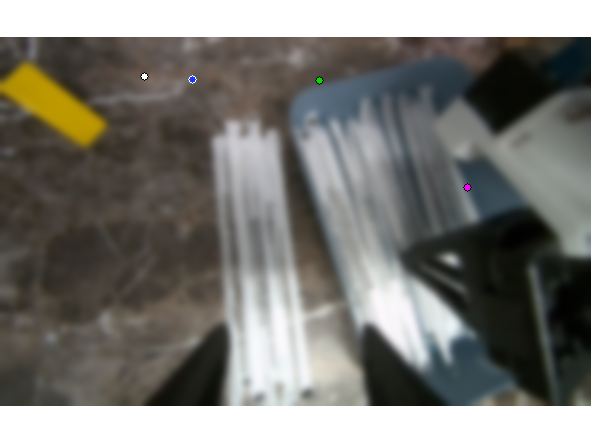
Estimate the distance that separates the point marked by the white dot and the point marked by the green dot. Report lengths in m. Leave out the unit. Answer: 0.183
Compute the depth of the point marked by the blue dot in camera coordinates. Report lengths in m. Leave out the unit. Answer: 0.215
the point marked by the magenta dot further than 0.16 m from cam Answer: Yes.
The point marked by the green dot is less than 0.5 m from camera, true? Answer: Yes.
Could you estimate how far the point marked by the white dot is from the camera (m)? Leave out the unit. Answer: 0.211
